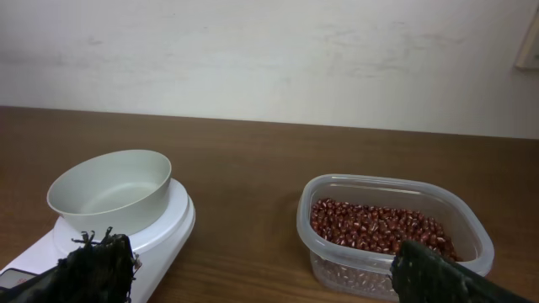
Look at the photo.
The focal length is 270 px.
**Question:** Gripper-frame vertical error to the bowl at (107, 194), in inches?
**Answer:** It's 4.5 inches down in the gripper's frame.

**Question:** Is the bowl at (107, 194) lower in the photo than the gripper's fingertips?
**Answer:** No.

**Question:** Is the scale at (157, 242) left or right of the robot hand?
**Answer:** Left, I think.

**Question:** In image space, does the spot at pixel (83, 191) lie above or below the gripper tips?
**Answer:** In the picture, the spot at pixel (83, 191) is above the gripper tips.

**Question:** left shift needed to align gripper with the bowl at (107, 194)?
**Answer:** yes

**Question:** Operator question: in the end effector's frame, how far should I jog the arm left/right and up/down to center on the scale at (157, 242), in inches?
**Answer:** Go 4.5 inches left and 5.2 inches down.

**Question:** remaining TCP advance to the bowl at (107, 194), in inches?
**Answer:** The bowl at (107, 194) is 8.2 inches ahead.

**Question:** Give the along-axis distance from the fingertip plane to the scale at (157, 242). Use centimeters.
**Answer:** Around 14.3 centimeters forward.

